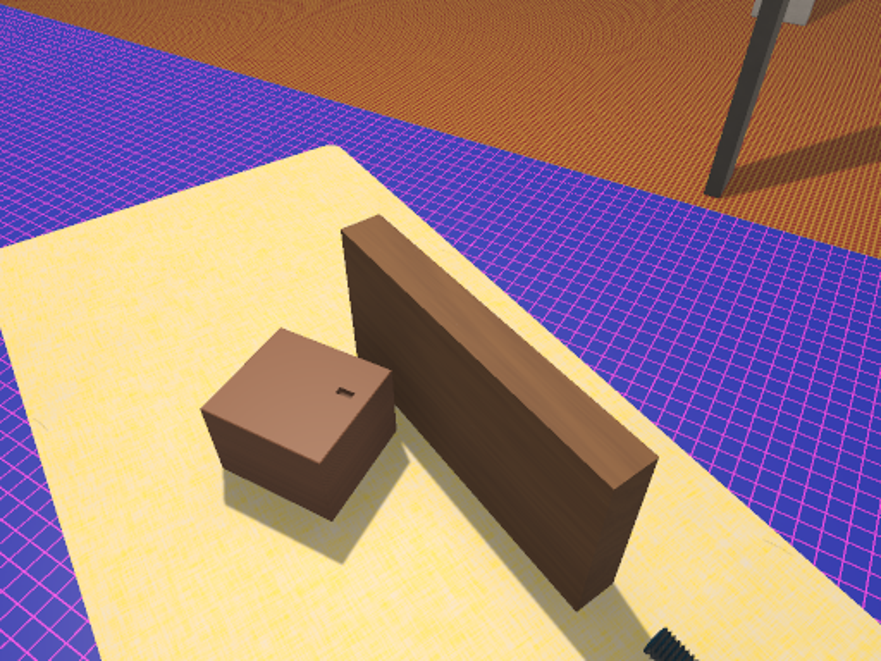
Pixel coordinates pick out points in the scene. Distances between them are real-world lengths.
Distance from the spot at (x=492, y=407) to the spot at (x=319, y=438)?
9.0 centimeters

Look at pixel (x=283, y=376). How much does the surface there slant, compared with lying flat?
0 degrees

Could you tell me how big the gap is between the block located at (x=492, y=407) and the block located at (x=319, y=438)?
1.0 centimeters

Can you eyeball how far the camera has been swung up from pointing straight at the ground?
46 degrees

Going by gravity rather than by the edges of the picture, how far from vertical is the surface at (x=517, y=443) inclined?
0 degrees

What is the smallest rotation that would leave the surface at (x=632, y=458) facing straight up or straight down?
0 degrees

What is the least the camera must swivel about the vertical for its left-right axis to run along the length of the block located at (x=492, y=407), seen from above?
54 degrees

